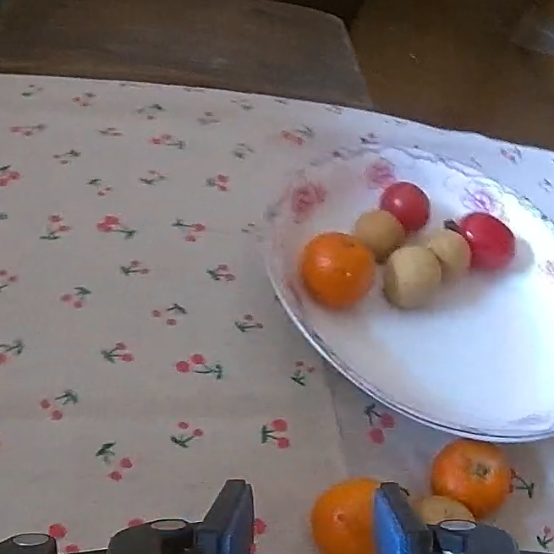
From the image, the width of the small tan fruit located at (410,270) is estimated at 2.8 centimeters.
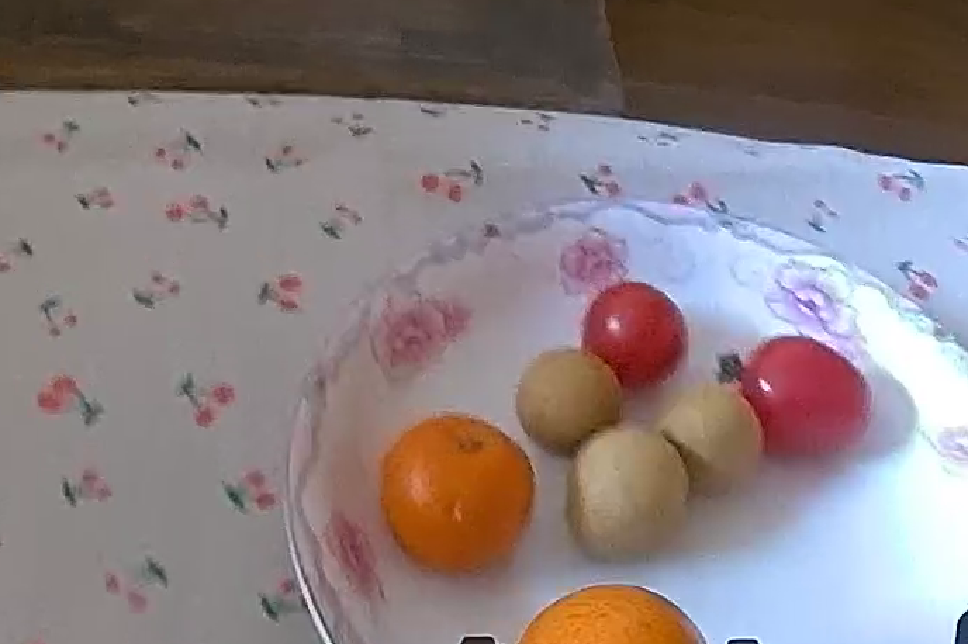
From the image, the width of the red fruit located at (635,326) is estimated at 2.7 centimeters.
